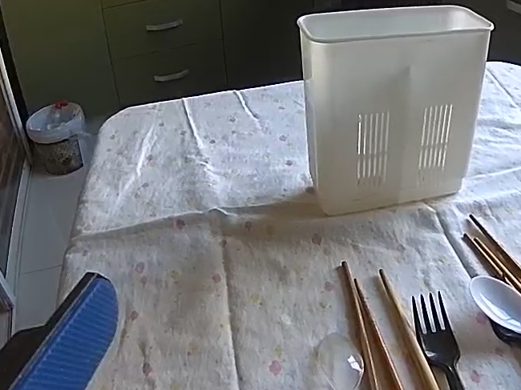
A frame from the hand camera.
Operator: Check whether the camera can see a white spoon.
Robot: yep
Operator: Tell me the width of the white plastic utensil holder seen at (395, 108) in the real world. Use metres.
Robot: ~0.141 meters
